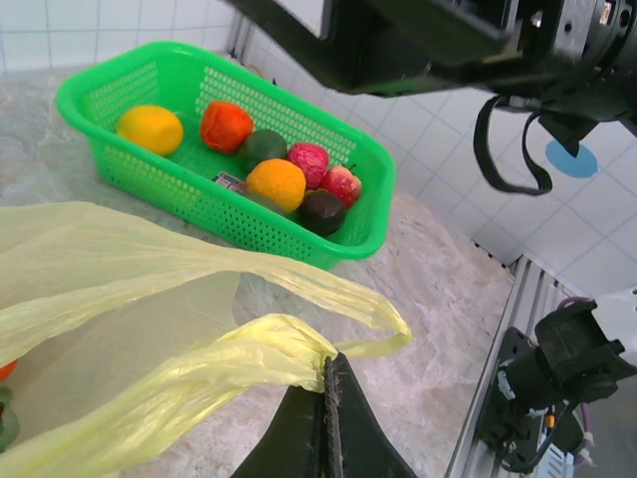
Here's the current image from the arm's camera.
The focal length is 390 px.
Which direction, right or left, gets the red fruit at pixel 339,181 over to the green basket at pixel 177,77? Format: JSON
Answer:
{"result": "left"}
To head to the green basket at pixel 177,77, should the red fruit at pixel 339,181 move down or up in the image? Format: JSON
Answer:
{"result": "up"}
